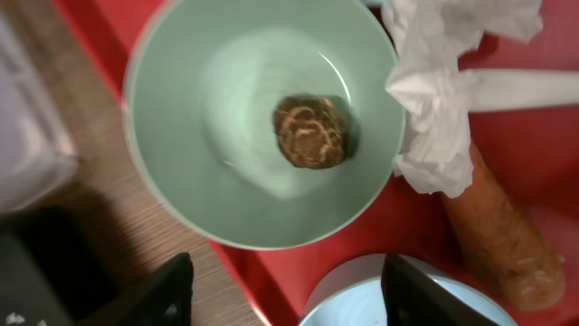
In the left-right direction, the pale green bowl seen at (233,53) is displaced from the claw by 3.1 cm to the left.
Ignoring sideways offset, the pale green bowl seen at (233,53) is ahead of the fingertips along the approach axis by 10.2 cm.
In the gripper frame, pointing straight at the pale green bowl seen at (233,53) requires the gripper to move up.
